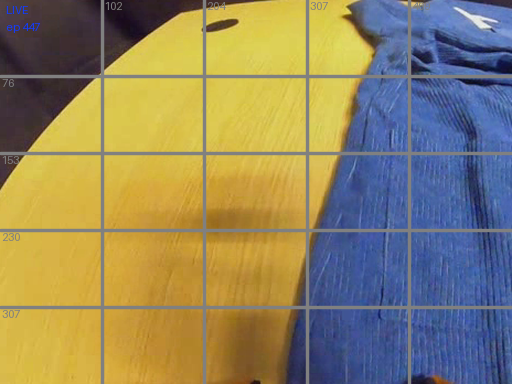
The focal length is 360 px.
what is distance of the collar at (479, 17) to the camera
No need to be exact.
0.41 m

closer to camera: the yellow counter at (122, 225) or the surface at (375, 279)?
The surface at (375, 279)

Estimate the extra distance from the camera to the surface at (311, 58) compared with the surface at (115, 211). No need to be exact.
0.10 m

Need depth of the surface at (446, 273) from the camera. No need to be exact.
0.15 m

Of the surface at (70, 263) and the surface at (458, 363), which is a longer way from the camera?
The surface at (70, 263)

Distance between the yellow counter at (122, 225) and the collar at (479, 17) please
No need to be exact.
0.56 m

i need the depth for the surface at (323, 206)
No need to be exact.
0.20 m

